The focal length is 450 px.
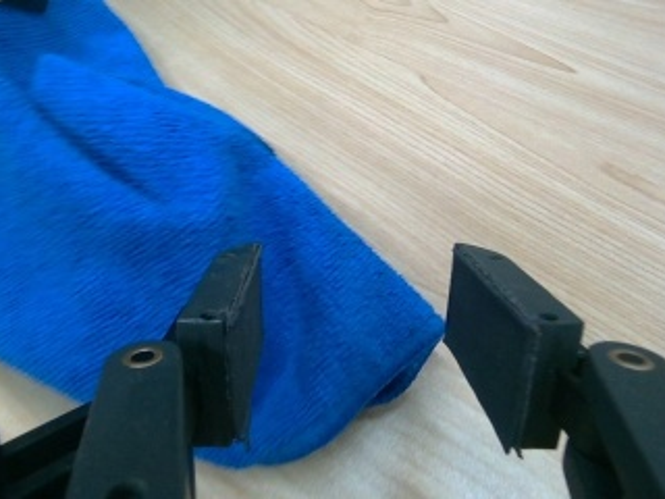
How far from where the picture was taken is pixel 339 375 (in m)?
0.12

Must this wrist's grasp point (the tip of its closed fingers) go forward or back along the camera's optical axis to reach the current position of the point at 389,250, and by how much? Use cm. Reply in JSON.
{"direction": "forward", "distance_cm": 5.4}

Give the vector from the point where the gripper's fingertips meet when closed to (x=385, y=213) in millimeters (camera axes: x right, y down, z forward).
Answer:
(15, -21, 64)

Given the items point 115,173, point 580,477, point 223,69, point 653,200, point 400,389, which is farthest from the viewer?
point 223,69

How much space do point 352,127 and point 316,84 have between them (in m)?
0.04

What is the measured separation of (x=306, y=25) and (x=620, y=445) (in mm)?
247

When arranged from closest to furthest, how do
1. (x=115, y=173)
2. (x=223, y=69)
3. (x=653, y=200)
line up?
(x=115, y=173) < (x=653, y=200) < (x=223, y=69)

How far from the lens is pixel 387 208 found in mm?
178

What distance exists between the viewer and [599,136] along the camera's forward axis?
0.20 meters

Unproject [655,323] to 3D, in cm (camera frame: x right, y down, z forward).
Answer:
(10.6, 2.4, 15.2)

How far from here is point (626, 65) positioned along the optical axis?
227 mm

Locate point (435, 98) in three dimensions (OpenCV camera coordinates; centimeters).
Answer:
(4.8, -7.1, 21.4)

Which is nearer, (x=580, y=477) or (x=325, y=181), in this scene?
(x=580, y=477)

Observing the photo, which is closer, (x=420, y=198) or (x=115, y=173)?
(x=115, y=173)

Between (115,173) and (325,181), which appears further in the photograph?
(325,181)

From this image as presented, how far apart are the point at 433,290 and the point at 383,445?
2.15 inches

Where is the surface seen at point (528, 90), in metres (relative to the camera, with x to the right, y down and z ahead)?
(0.093, -0.075, 0.216)

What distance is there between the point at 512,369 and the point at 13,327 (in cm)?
14.0

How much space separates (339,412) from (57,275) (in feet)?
0.34

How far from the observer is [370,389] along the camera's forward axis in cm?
11.7

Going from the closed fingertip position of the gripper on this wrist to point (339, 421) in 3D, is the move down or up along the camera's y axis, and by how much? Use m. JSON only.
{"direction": "down", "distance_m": 0.038}

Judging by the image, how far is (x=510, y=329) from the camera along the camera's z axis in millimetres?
75

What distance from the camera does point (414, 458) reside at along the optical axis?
0.13 metres

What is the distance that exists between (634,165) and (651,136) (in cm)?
2.1

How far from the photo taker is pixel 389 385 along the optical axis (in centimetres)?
12.8

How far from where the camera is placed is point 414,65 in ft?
0.75

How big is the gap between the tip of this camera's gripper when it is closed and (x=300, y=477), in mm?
55
